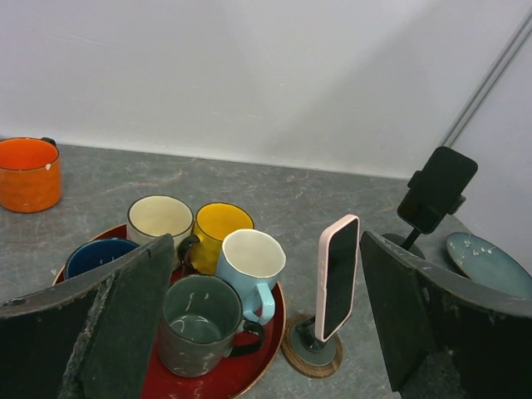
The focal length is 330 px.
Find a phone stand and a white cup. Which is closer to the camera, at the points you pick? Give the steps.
Phone stand: pixel (317, 359), depth ≈ 43.7 cm
White cup: pixel (154, 215), depth ≈ 48.4 cm
Depths: 43.7 < 48.4
Closer to the camera: phone stand
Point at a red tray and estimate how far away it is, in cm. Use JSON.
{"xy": [235, 374], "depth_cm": 39.1}
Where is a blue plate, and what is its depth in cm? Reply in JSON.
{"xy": [480, 261], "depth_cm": 76.2}
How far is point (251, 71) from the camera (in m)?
0.707
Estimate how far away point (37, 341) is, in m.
0.063
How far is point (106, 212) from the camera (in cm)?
54.6
